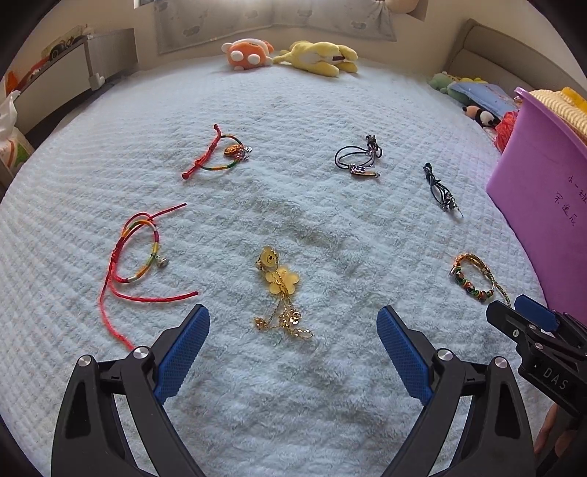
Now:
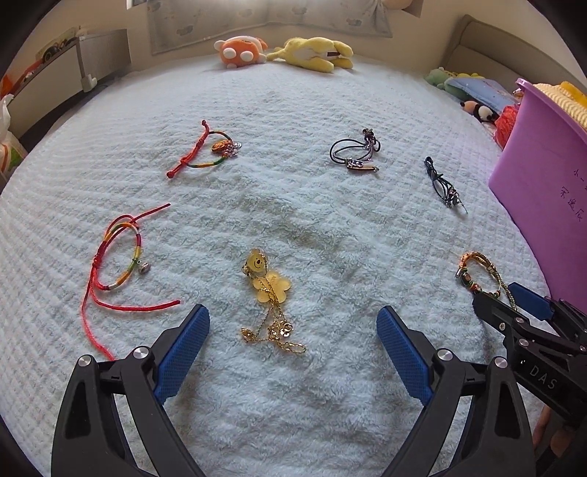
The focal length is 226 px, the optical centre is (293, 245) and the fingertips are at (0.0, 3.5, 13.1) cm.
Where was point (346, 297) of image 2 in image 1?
[348, 291]
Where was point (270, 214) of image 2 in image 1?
[281, 215]
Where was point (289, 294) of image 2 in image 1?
[298, 287]
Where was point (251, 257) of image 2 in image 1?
[264, 254]
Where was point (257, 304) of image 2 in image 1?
[269, 295]
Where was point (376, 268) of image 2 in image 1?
[375, 265]
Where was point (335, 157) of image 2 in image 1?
[340, 163]
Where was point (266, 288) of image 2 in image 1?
[278, 281]
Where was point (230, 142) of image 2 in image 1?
[241, 146]
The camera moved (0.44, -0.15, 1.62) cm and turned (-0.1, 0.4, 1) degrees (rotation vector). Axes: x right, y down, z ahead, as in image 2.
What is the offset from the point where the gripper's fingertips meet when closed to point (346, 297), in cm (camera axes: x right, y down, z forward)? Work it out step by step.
Match in image 1: (348, 291)
Lens distortion: small
Corrected for the turn = (348, 291) rotated by (0.1, -0.4, -1) degrees = (347, 290)
Parallax in y = 290 − 297 = -7 px, too small to triangulate
Estimated depth ≈ 12.5 cm
Right of the camera = (x − centre x) × depth / focal length = (346 − 293) × 12.5 / 226 = 2.9 cm
Down from the camera = (y − centre y) × depth / focal length = (297 − 245) × 12.5 / 226 = 2.9 cm
From the fingertips = (right, down, depth) − fingertips = (2.9, 2.9, 12.5) − (0.0, 3.5, 13.1) = (2.9, -0.6, -0.6) cm
Between the fingers? maybe
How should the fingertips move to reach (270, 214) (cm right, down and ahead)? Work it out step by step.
Match in image 1: (281, 215)
Lens distortion: small
Corrected for the turn = (281, 215) rotated by (0.1, -0.4, -1) degrees = (279, 215)
Parallax in x = 279 − 270 = 9 px, too small to triangulate
Estimated depth ≈ 15.6 cm
Right of the camera = (x − centre x) × depth / focal length = (270 − 293) × 15.6 / 226 = -1.6 cm
Down from the camera = (y − centre y) × depth / focal length = (214 − 245) × 15.6 / 226 = -2.1 cm
From the fingertips = (right, down, depth) − fingertips = (-1.6, -2.1, 15.6) − (0.0, 3.5, 13.1) = (-1.6, -5.6, 2.5) cm
Between the fingers? no
